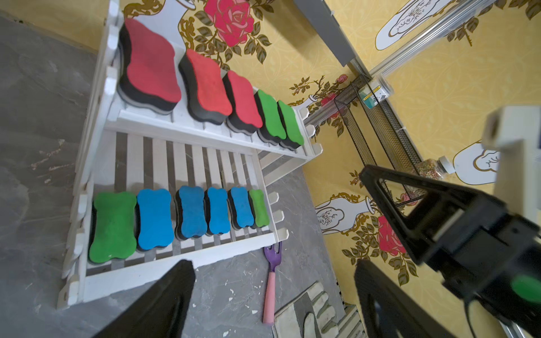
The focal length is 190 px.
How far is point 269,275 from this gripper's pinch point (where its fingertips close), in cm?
45.3

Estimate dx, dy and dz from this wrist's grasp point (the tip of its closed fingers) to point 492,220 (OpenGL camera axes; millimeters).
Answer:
(144, 16, -27)

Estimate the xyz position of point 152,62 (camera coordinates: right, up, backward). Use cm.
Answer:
(-9.3, 7.4, -14.7)

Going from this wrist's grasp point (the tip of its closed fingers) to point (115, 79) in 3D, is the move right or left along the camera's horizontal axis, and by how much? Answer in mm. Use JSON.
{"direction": "left", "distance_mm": 103}

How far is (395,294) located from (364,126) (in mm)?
797

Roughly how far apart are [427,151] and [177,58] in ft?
2.485

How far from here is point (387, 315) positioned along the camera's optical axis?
6.8 centimetres

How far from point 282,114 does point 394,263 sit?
68.3 centimetres

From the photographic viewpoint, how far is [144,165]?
27.7cm

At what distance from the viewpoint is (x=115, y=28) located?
14.0 centimetres

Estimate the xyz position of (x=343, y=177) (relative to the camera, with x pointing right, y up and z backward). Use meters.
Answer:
(0.312, -0.054, -0.812)

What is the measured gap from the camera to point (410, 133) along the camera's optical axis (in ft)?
2.189

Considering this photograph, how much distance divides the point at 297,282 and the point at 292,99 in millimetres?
626

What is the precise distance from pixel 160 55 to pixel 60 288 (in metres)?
0.328

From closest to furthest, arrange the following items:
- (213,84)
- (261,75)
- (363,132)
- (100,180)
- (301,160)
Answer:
(213,84)
(100,180)
(301,160)
(261,75)
(363,132)

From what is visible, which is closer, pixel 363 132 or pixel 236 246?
pixel 236 246

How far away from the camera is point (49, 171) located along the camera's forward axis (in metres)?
0.296

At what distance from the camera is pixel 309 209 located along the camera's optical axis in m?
0.775

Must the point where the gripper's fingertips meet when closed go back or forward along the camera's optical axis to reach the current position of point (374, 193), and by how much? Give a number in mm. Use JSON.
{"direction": "forward", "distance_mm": 77}

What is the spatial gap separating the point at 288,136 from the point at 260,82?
0.477 metres

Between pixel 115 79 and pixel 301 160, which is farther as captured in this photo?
pixel 301 160

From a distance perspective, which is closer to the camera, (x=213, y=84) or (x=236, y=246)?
(x=213, y=84)

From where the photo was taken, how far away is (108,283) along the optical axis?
18.9 centimetres

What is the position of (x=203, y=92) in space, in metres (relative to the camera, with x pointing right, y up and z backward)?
(-0.062, 0.062, -0.174)

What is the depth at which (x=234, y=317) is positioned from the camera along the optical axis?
0.397 m

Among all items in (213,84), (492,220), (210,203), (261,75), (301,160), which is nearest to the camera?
(492,220)

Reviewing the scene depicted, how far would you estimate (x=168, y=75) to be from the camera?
155 mm
